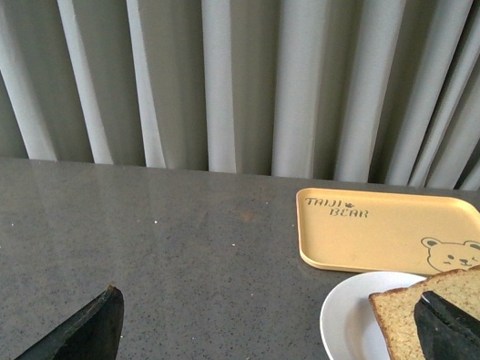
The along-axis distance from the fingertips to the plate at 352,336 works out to 7.6 inches.
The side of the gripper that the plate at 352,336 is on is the right.
